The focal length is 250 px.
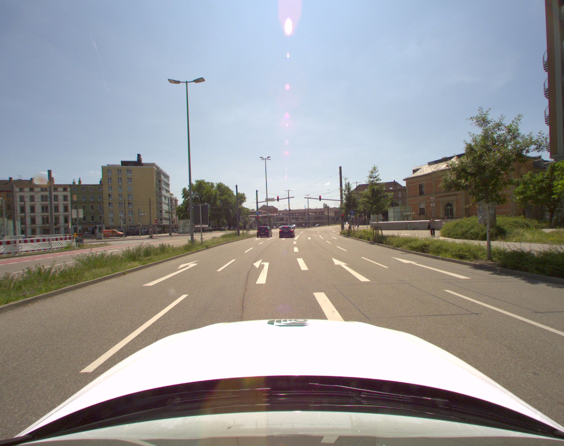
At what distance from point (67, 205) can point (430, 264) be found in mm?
101557

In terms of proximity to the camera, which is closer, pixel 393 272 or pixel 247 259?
pixel 393 272

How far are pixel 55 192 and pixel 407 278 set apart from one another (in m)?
104

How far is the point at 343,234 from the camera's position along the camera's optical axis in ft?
108

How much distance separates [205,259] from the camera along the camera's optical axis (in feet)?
38.8

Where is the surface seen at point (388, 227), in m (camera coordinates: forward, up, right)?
(40.40, -0.71, 17.54)

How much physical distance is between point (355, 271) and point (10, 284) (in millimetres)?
9451

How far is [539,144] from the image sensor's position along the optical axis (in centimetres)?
744

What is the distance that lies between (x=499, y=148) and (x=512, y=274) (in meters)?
3.72

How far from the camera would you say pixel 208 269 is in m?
8.98

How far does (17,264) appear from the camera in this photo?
42.2ft

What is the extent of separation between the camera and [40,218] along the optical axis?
7727 cm

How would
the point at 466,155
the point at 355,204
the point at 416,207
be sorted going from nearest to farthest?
the point at 466,155 < the point at 355,204 < the point at 416,207

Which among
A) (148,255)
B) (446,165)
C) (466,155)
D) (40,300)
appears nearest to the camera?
(40,300)

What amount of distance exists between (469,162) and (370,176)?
12.3 metres

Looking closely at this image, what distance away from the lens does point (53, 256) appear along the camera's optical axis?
52.4 feet

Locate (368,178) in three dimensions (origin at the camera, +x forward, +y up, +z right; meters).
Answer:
(21.15, 3.72, 7.43)

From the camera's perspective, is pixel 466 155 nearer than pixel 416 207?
Yes

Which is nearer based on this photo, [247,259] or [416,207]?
[247,259]

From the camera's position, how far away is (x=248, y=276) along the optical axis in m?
7.54

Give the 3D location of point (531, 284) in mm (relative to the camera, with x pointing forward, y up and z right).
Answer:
(6050, -1507, 6204)

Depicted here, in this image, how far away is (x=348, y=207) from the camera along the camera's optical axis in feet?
105

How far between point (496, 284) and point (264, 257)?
8.67 m
